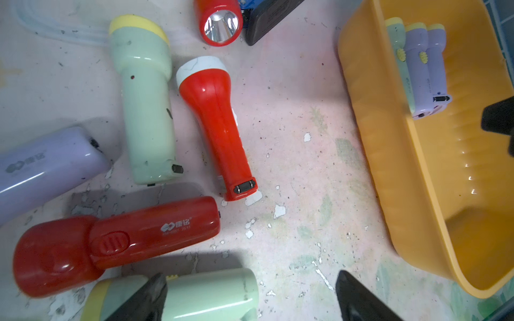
Q: the depth at the pale green torch located at (211, 297)?
[A] 5.5 inches [B] 10.1 inches
A: A
Q: Report the distance the dark red torch located at (116, 242) lies ahead of the fingertips along the gripper's heading.
[A] 0.3 inches [B] 0.5 inches [C] 0.1 inches [D] 1.0 inches
A: D
Q: You're looking through the wrist camera. How would you move to aim straight at the pale green torch located at (211, 297)?
[A] right: 1.2 inches / up: 2.2 inches [B] left: 1.2 inches / down: 2.2 inches [C] left: 1.2 inches / up: 2.2 inches [D] right: 1.2 inches / down: 2.2 inches
A: B
Q: side-to-side offset of the dark red torch located at (116, 242) from fingertips
[A] left: 3.6 inches [B] right: 3.6 inches
A: A
